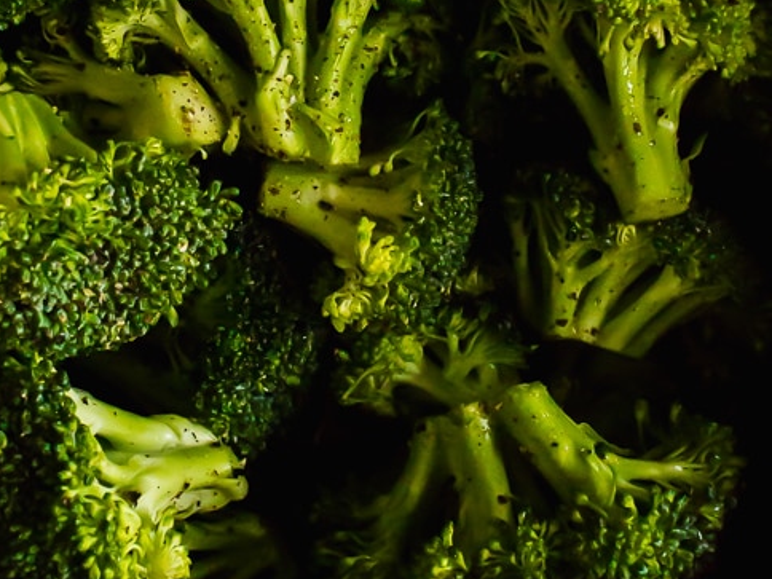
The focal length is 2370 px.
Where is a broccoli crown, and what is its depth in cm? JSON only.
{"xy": [525, 522], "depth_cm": 37.8}
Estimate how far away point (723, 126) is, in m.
0.409
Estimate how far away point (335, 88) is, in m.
0.383
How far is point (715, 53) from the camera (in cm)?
38.1
